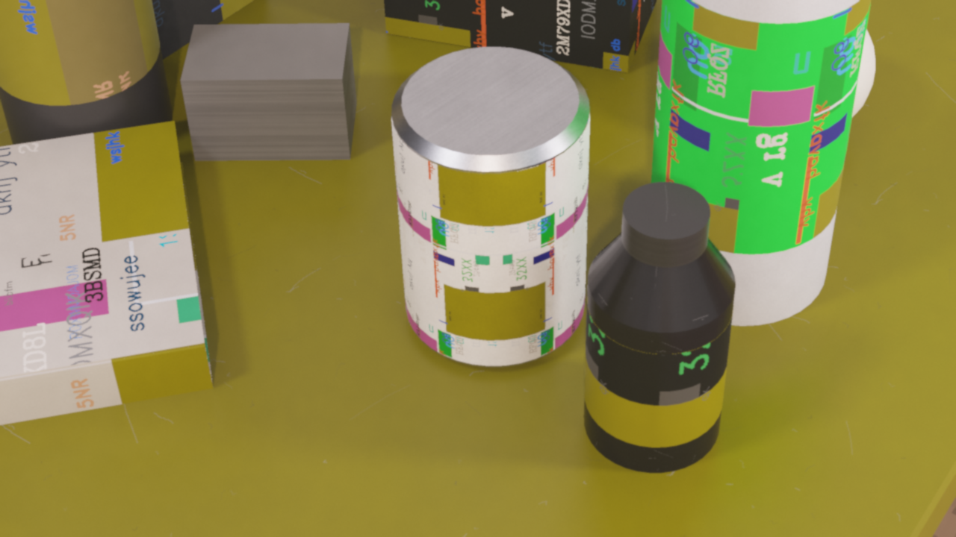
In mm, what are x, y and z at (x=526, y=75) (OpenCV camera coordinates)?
(18, -73, 630)

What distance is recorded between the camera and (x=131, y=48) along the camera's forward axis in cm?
73.8

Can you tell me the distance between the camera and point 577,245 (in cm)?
64.7

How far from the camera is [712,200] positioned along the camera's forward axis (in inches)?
25.35

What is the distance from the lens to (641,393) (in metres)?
0.60

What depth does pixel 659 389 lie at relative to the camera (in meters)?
0.60

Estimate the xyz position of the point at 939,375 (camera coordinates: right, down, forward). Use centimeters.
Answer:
(18.3, 4.2, 66.2)

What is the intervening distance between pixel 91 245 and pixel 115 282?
0.03m

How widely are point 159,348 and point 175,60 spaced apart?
22.7 centimetres

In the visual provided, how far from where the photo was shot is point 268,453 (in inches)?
25.24

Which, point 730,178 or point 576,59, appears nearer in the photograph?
point 730,178

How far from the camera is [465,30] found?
0.82 metres

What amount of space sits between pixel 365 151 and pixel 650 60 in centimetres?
15.2

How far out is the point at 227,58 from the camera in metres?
0.75

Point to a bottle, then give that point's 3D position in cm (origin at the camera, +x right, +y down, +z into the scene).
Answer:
(658, 333), at (6.2, 2.3, 57.8)

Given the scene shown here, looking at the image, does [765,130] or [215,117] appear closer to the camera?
[765,130]

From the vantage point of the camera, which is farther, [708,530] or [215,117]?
[215,117]

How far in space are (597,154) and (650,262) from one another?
0.663ft
